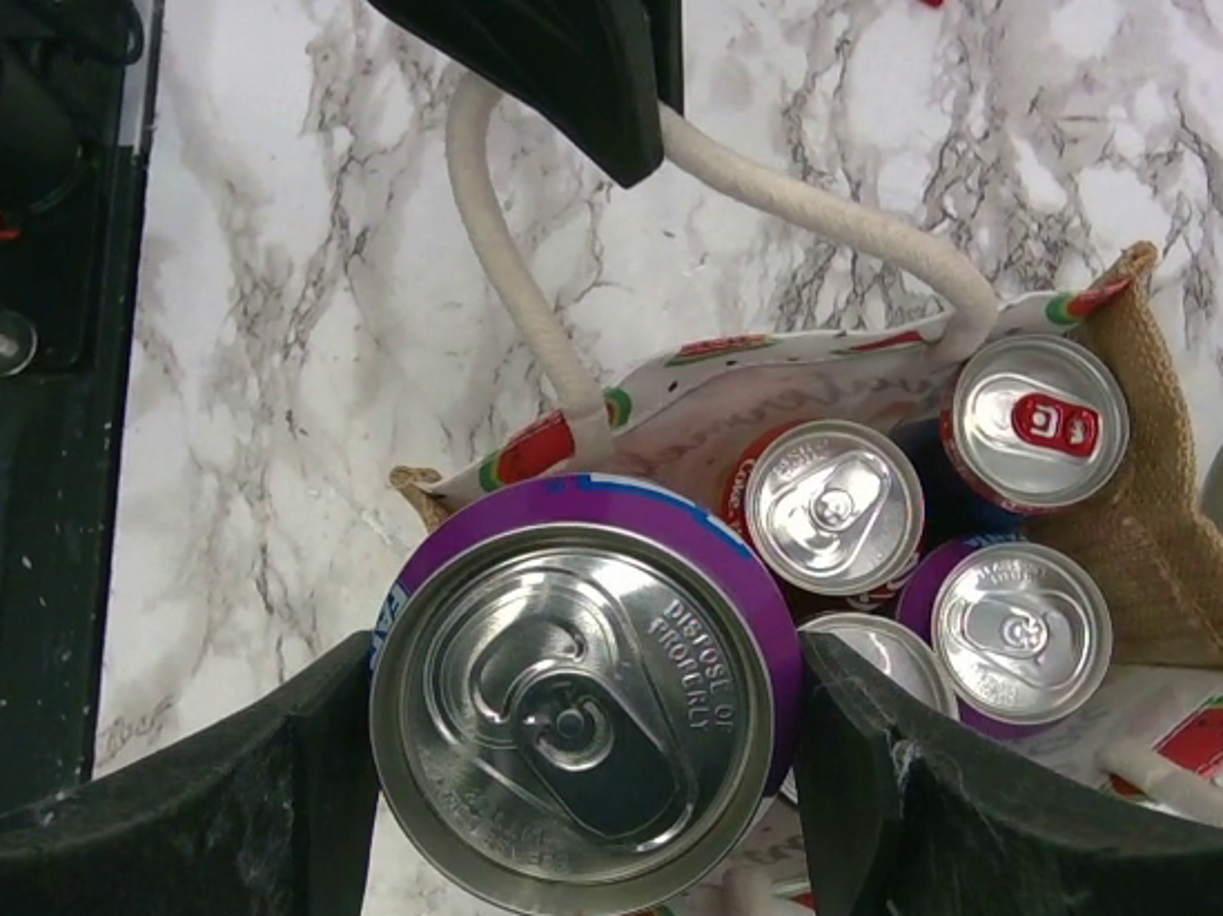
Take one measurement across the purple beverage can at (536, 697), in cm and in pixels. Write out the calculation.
Real size ≈ 5.9 cm
Endpoints: (373, 697), (800, 697)
Apparent size = 800 - 373 = 427 px
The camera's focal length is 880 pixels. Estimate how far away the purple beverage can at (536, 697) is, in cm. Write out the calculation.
Depth = focal length × real size / apparent size = 880 × 5.9 / 427 = 12.2 cm
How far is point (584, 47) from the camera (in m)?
0.188
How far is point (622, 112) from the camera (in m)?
0.199
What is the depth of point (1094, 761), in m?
0.243
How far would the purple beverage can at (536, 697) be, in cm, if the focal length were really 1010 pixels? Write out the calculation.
Depth = focal length × real size / apparent size = 1010 × 5.9 / 427 = 14.0 cm
